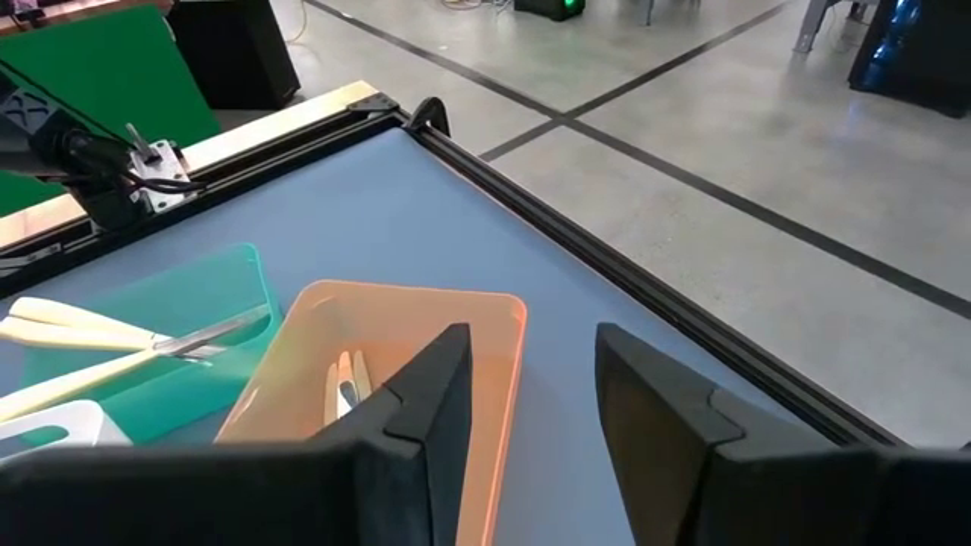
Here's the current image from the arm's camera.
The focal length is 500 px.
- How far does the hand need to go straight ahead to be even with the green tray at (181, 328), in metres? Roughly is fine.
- 0.31 metres.
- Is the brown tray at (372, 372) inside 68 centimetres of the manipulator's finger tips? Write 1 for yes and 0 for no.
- 1
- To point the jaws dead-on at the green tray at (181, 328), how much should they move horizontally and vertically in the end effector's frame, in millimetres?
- 288 millimetres to the left and 152 millimetres down.
